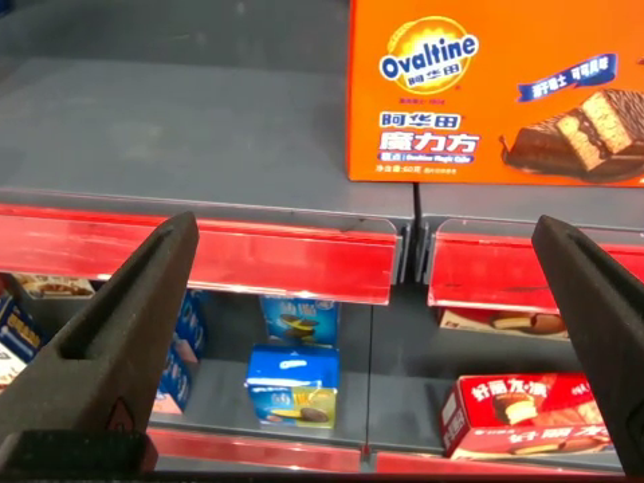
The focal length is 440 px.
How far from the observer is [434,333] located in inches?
24.35

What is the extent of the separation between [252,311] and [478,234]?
18.35 inches

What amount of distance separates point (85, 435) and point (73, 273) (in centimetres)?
21.5

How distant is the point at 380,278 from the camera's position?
23.0 cm

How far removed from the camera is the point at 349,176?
0.780 feet

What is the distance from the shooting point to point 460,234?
8.64 inches

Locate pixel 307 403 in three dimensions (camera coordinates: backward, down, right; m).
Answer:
(-0.487, 0.178, -0.015)

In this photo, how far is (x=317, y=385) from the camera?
0.454 meters

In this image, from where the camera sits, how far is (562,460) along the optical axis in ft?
1.677

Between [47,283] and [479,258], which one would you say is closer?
[479,258]

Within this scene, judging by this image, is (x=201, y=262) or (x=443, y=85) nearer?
(x=443, y=85)

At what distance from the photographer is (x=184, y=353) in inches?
21.99

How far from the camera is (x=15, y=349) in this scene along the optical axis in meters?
0.497

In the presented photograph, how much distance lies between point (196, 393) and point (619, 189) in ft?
1.695

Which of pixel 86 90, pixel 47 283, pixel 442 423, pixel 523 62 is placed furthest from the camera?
pixel 47 283

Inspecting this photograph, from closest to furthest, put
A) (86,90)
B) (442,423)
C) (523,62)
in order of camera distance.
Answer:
(523,62)
(86,90)
(442,423)

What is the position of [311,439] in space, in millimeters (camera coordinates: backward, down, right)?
(-541, 242, -12)

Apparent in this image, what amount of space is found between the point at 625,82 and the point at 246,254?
19.3 cm

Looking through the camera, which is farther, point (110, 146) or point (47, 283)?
point (47, 283)

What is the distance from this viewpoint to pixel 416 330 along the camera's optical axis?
0.622 meters

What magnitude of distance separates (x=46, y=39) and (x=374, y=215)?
30.3 centimetres

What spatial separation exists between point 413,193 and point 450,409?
35.9 cm

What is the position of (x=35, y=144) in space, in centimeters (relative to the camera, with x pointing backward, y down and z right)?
(-26.7, -5.8, -16.9)
